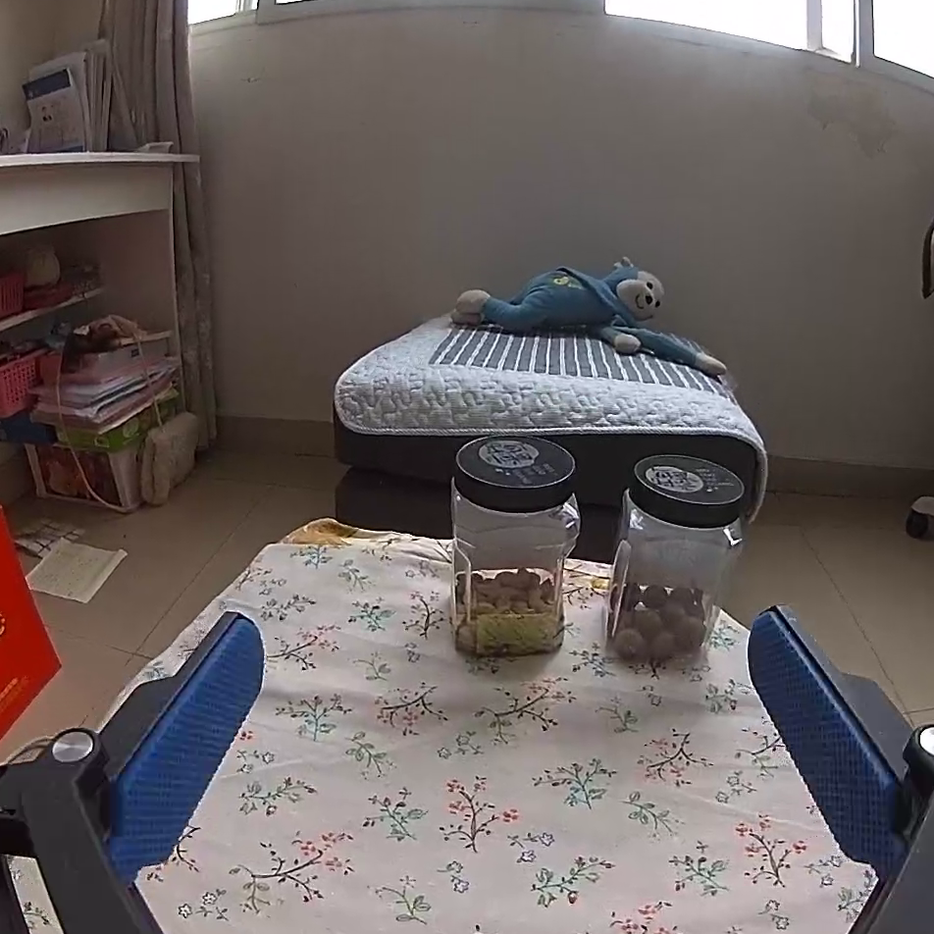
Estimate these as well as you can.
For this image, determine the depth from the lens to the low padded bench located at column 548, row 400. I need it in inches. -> Somewhere near 29.7 inches.
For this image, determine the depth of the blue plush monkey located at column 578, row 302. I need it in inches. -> Somewhere near 40.0 inches.
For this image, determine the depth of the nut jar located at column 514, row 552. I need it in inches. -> Somewhere near 17.8 inches.
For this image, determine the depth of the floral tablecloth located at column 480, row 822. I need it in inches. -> Somewhere near 13.4 inches.
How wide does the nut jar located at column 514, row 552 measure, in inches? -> 3.6 inches or so.
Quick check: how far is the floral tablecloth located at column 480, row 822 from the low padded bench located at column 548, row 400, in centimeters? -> Somewhere around 51.9 centimeters.
